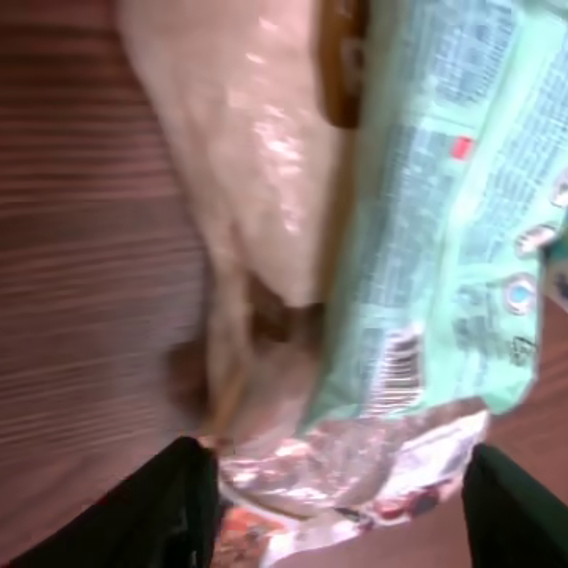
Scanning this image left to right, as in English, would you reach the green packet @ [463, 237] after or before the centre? after
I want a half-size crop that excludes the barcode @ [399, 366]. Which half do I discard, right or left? right
